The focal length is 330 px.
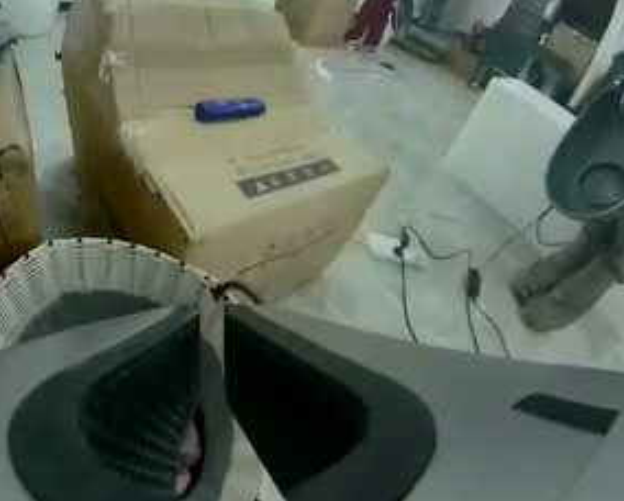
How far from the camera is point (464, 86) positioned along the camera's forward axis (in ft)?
13.451

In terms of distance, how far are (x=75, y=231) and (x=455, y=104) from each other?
3608 mm

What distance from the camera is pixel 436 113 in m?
2.818

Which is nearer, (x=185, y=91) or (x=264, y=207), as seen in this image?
(x=264, y=207)

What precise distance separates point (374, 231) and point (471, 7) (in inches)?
251.60

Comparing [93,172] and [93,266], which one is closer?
[93,266]

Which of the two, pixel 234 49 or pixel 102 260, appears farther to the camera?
pixel 234 49

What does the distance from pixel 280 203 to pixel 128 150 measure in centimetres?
28.9

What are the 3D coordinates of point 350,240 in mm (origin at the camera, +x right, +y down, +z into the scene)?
(147, -36, 1328)

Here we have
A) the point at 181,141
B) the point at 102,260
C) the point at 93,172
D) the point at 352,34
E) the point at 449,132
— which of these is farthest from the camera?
the point at 352,34

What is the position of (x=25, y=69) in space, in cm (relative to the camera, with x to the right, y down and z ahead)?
(-153.7, -91.9, 116.9)

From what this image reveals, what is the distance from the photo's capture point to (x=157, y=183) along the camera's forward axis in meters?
0.479

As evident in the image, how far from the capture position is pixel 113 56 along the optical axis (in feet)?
1.607

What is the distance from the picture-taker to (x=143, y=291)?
0.541 metres

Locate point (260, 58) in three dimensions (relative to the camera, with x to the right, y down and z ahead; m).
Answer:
(-0.115, -0.498, 0.768)

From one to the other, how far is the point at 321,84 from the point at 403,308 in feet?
6.013

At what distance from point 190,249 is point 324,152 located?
0.399 metres

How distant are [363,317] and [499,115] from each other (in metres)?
1.443

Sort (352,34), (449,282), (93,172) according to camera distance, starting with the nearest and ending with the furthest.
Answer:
1. (93,172)
2. (449,282)
3. (352,34)

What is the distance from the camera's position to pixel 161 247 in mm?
530

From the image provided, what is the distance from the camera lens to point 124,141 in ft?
1.690

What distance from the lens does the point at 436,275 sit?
139.3cm

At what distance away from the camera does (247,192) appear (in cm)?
55.4
